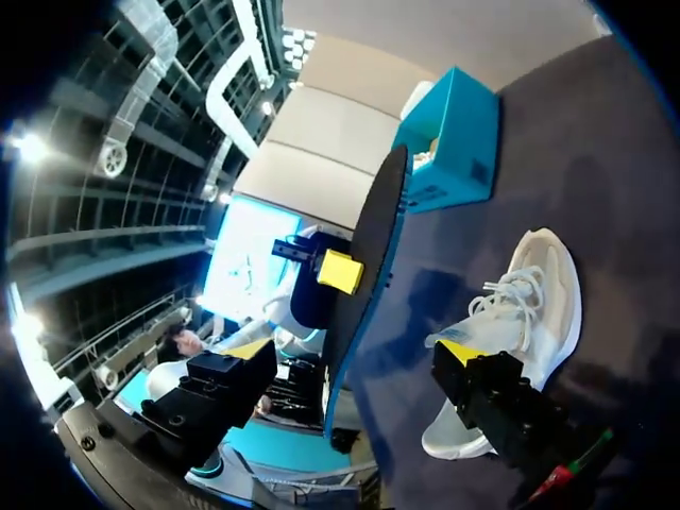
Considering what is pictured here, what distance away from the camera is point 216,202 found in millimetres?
5598

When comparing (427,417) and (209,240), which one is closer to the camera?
(427,417)

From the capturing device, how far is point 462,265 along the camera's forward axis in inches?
15.81

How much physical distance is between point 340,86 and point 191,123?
421.6 cm

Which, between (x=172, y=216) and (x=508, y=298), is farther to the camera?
(x=172, y=216)

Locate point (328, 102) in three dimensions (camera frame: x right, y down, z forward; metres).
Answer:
(-0.284, -1.726, 1.977)

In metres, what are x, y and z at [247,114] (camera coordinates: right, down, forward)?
(-3.027, -4.130, 4.743)

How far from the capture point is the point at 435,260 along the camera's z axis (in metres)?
0.505

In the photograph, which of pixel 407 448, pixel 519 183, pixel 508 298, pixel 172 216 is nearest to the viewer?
pixel 508 298

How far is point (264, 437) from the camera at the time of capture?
5.032 feet

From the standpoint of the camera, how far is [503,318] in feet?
0.539

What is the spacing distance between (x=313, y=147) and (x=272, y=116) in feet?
14.802

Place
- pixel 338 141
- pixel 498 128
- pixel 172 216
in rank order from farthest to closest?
pixel 172 216, pixel 338 141, pixel 498 128

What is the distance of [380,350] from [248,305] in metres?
1.490

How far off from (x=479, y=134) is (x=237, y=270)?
73.03 inches

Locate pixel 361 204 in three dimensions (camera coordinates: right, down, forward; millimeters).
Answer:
(64, -534, 2055)

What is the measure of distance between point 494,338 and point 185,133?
594.2 cm

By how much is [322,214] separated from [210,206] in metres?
5.583

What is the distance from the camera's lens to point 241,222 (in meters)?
1.670

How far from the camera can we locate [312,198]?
1926 millimetres

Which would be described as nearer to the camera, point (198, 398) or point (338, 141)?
point (198, 398)

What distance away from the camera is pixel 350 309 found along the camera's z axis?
0.141m

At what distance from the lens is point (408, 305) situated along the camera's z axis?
557 mm
